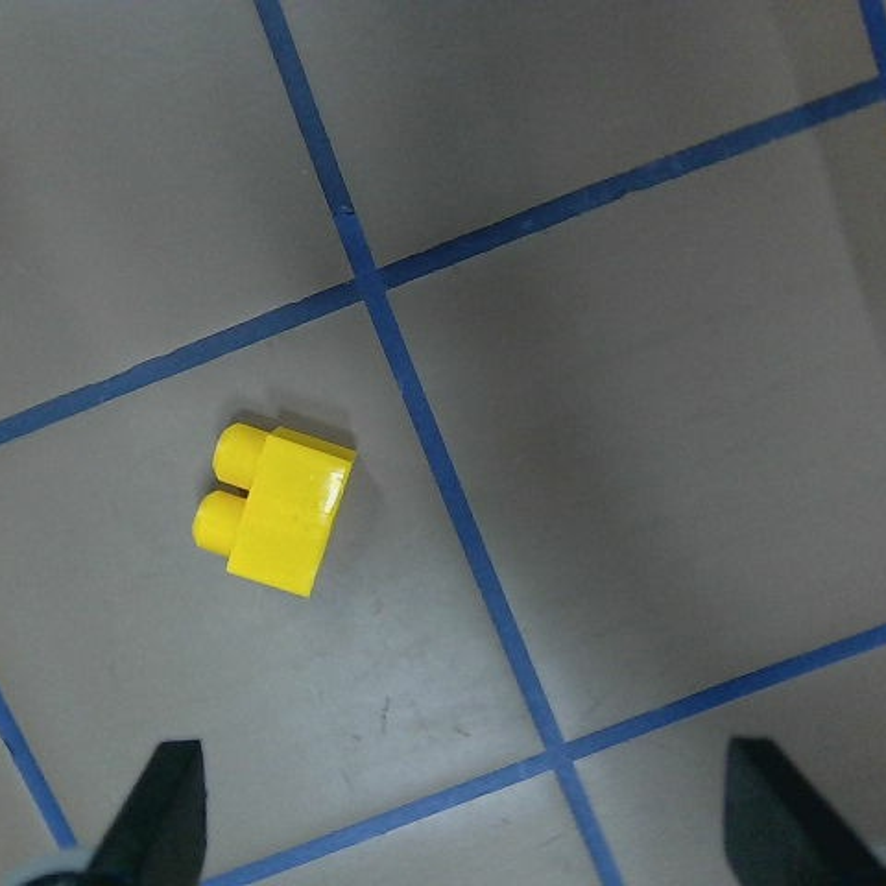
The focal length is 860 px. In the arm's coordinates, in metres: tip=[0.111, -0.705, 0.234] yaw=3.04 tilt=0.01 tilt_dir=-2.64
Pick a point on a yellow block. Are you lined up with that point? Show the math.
Yellow block: at (279, 510)
Spot straight below the gripper: (431, 515)
Offset right in the picture ≈ -0.064 m
Offset up in the picture ≈ 0.011 m
Picture right, in the arm's axes = (cos(yaw), sin(yaw)) = (cos(3.04), sin(3.04)) = (-0.995, 0.101)
Picture up, in the arm's axes = (-sin(yaw), cos(yaw)) = (-0.101, -0.995)
Move = offset right × picture right + offset up × picture up = -0.064 × (-0.995, 0.101) + 0.011 × (-0.101, -0.995) = (0.063, -0.017) m
New position = tip + move = (0.111, -0.705) + (0.063, -0.017) = (0.174, -0.722) m
Length of the move = √(0.063² + (-0.017)²) = 0.065 m
Lined up (within 0.02 m)? 0.065 ≥ 0.02, so no
